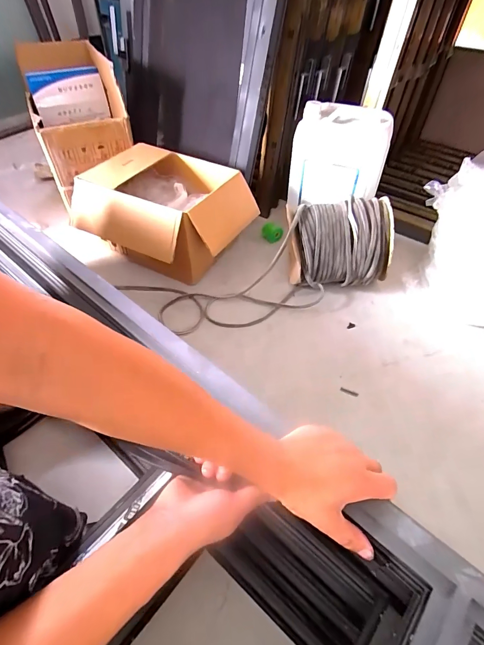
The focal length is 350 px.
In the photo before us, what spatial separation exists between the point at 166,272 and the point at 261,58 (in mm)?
682

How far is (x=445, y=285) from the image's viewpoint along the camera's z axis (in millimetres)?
1047

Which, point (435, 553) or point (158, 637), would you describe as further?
point (158, 637)

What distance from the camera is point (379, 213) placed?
97.9 centimetres

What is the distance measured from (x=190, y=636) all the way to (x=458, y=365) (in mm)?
840

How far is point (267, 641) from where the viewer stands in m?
0.565

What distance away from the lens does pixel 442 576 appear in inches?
12.50

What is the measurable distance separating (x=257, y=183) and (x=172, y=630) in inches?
52.99

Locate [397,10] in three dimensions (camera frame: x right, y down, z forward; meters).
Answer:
(0.461, -0.924, 1.045)

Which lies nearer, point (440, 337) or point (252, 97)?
point (440, 337)

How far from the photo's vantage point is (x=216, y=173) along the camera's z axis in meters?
1.202

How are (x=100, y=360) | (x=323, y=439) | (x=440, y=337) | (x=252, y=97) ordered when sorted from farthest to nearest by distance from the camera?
(x=252, y=97) → (x=440, y=337) → (x=323, y=439) → (x=100, y=360)

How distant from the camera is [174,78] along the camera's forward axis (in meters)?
1.427

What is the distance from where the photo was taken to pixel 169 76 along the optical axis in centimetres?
135.5

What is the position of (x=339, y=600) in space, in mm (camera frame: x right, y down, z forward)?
(118, 338, 428)

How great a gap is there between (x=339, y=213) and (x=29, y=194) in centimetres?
138.5

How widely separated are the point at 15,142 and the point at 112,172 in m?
1.042

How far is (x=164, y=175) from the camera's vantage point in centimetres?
124.3

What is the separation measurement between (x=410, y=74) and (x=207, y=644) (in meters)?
1.739

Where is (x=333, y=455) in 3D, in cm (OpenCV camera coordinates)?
(9.1, 13.3, 35.0)

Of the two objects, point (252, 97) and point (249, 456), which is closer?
point (249, 456)

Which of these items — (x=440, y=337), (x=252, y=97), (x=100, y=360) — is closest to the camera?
(x=100, y=360)

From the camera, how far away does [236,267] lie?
1201 millimetres
